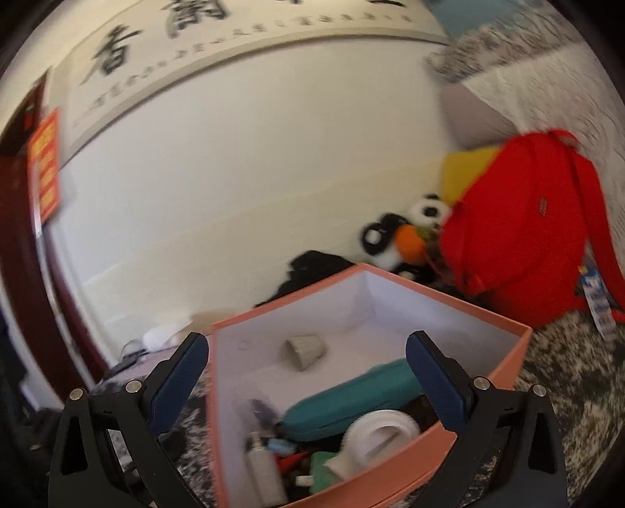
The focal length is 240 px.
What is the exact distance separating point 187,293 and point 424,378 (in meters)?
0.748

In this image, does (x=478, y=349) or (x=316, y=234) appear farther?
(x=316, y=234)

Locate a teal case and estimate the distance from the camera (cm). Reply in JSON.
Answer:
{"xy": [351, 399], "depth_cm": 21.1}

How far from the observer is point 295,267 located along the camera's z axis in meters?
0.711

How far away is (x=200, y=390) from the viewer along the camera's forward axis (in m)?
0.412

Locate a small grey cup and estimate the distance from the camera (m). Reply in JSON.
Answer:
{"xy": [304, 351], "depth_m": 0.390}

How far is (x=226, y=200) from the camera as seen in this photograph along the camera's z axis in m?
0.650

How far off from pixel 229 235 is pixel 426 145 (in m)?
0.715

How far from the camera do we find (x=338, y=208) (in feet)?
2.282

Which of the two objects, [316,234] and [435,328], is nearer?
[435,328]

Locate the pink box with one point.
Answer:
[507,351]

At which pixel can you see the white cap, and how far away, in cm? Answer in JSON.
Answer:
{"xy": [382, 430], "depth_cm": 15.1}

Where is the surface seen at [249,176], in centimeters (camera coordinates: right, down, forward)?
(-16.5, -25.5, 64.3)

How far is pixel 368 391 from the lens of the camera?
208mm

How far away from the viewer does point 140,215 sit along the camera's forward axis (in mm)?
621

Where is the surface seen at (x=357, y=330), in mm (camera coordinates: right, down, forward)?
(101, 131, 467)

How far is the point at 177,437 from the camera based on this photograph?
289 millimetres

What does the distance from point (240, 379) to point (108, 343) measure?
0.760 m

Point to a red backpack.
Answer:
(519, 230)

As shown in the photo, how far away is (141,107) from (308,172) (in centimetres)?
63.7

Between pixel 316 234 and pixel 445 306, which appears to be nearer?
pixel 445 306

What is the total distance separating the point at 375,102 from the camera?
62.2 centimetres
